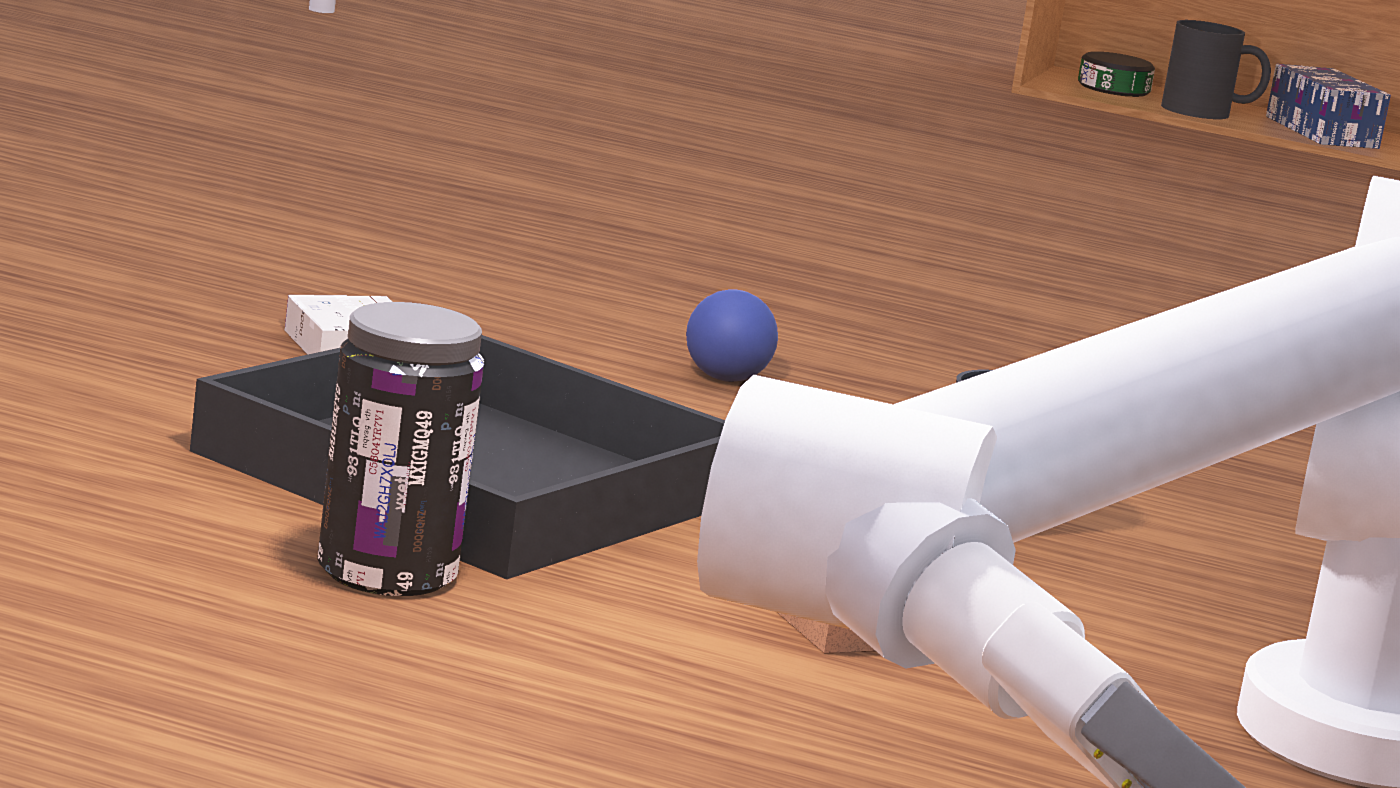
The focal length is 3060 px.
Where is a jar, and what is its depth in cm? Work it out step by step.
Location: (401, 448)
Endpoints: (385, 594), (417, 303)
Size in pixels = sqrt((417 - 385)**2 + (594 - 303)**2) = 293 px
Physical size ~ 16.5 cm
Distance from the camera = focal length * physical size / size in pixels = 3060 * 16.5 / 293 = 172.3 cm
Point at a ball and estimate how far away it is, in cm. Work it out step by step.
Location: (732, 335)
Endpoints: (732, 289), (732, 381)
Size in pixels = 381 - 289 = 92 px
Physical size ~ 6.6 cm
Distance from the camera = focal length * physical size / size in pixels = 3060 * 6.6 / 92 = 219.5 cm
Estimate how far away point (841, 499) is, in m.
1.362
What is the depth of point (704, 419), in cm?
197.4
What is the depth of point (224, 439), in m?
1.897
